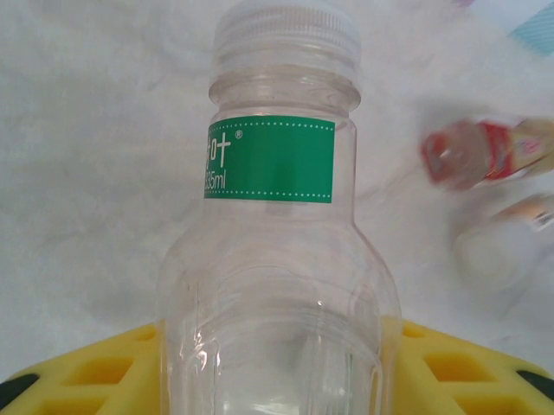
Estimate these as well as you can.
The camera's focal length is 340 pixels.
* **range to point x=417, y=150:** 35 centimetres
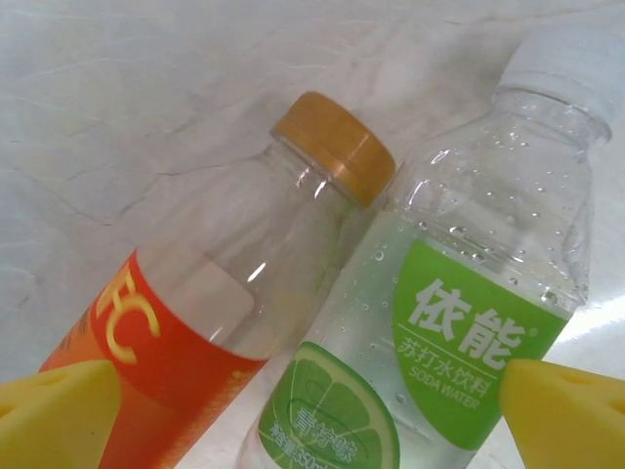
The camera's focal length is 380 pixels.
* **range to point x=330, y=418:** 10 centimetres
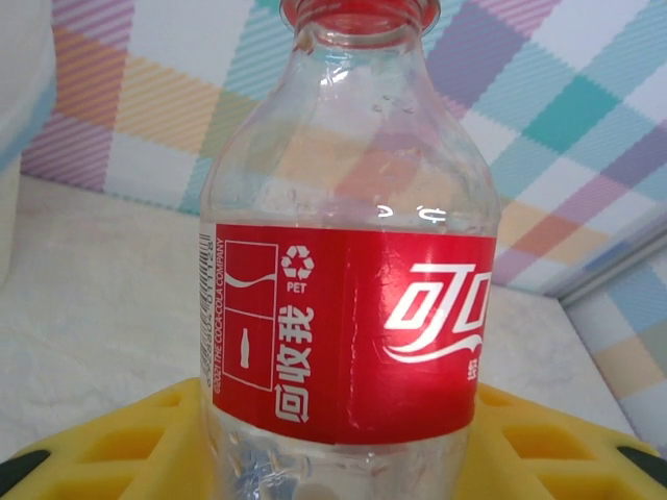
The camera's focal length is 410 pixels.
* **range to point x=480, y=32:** 40 centimetres
